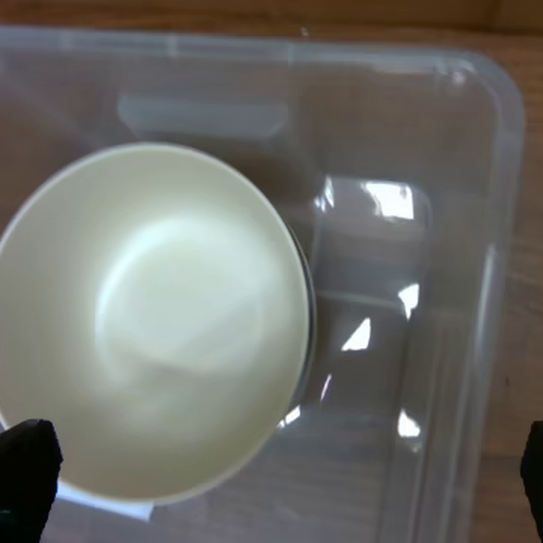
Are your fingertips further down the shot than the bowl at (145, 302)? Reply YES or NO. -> YES
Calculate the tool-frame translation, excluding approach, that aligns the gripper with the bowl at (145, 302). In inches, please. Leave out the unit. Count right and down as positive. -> -3.3, 2.8
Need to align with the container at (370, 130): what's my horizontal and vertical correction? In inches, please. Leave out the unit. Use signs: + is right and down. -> 1.5, -1.4
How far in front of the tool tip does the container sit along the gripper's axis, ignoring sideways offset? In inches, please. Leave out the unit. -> 6.2
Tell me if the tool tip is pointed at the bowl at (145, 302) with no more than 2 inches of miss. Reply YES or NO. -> NO
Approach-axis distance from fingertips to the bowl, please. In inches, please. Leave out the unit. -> 7.4
